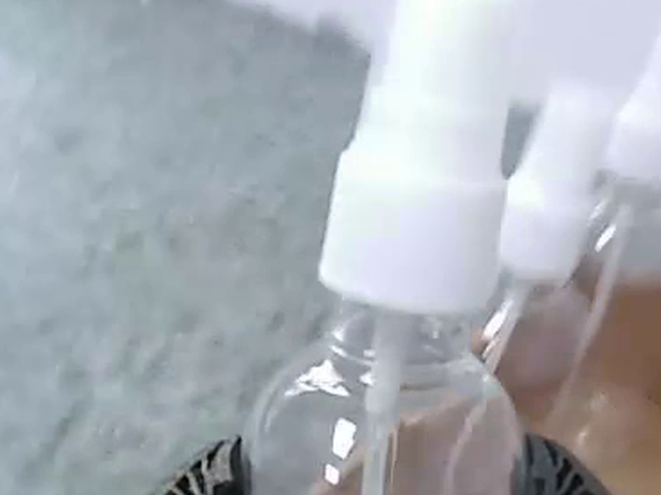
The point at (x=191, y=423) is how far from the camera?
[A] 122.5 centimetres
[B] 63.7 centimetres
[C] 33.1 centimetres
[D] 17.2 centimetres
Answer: [C]
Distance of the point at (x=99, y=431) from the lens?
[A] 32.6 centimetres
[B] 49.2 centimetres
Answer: [A]
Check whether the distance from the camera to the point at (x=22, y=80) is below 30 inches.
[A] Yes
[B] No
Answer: [A]
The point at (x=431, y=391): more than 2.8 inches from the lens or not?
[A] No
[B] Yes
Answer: [B]
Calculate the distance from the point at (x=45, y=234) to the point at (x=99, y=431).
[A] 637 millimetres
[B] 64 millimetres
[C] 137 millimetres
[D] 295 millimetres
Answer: [C]
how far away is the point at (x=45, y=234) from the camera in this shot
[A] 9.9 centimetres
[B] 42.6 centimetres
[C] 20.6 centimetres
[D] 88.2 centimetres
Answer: [B]
